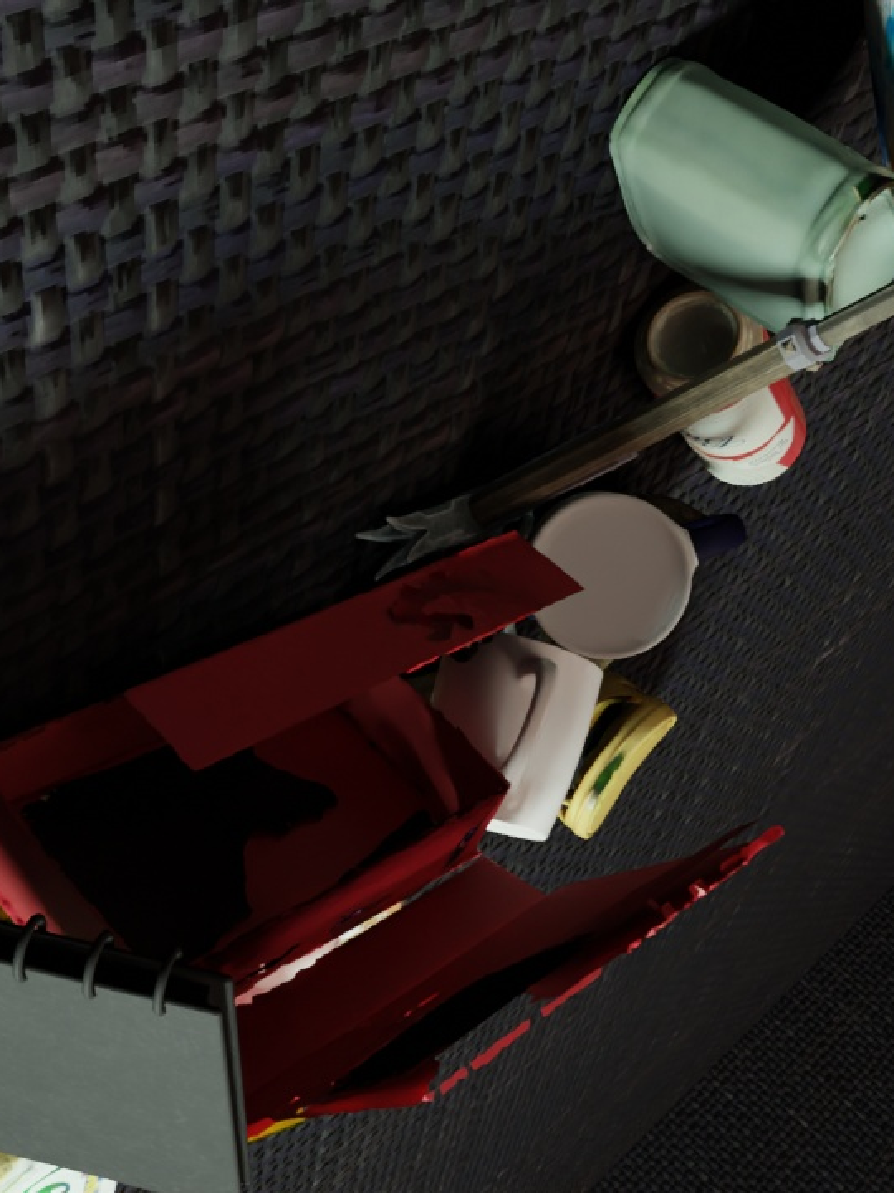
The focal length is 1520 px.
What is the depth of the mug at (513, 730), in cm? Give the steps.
Opposite edges: (547, 642), (491, 833)
Real span ≈ 9.7 cm
Span in the image = √((547 - 491)² + (833 - 642)²) = 199 px
Distance from the camera = focal length × real span / span in the image = 1520 × 9.7 / 199 = 74.1 cm
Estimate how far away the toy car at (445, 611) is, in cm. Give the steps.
Opposite edges: (405, 668), (505, 620)
Real span ≈ 5.4 cm
Span in the image = √((505 - 405)² + (668 - 620)²) = 111 px
Distance from the camera = focal length × real span / span in the image = 1520 × 5.4 / 111 = 73.9 cm
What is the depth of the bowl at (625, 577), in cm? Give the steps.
Opposite edges: (609, 491), (609, 662)
Real span ≈ 9.7 cm
Span in the image = 662 - 491 = 171 px
Distance from the camera = focal length × real span / span in the image = 1520 × 9.7 / 171 = 86.2 cm
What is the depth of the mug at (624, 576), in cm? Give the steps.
Opposite edges: (531, 538), (744, 538)
Real span ≈ 10.6 cm
Span in the image = 744 - 531 = 213 px
Distance from the camera = focal length × real span / span in the image = 1520 × 10.6 / 213 = 75.6 cm
